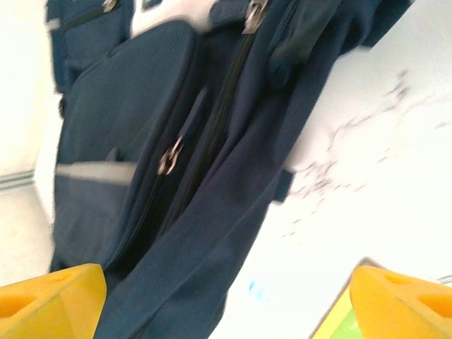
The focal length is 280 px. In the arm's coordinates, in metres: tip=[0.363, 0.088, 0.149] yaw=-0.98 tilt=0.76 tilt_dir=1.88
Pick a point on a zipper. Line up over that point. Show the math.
Zipper: at (96, 12)
Going straight down, the gripper lands at: (360, 182)
Offset right in the picture ≈ -0.202 m
Offset up in the picture ≈ 0.128 m
Picture right, in the arm's axes = (cos(yaw), sin(yaw)) = (cos(-0.98), sin(-0.98)) = (0.557, -0.830)
Picture up, in the arm's axes = (-sin(yaw), cos(yaw)) = (0.830, 0.557)
Move = offset right × picture right + offset up × picture up = -0.202 × (0.557, -0.830) + 0.128 × (0.830, 0.557) = (-0.006, 0.239) m
Target = tip + move = (0.363, 0.088) + (-0.006, 0.239) = (0.357, 0.327) m
Distance to move = √((-0.006)² + 0.239²) = 0.239 m
Already lined up (within 0.02 m)? 0.239 ≥ 0.02, so no
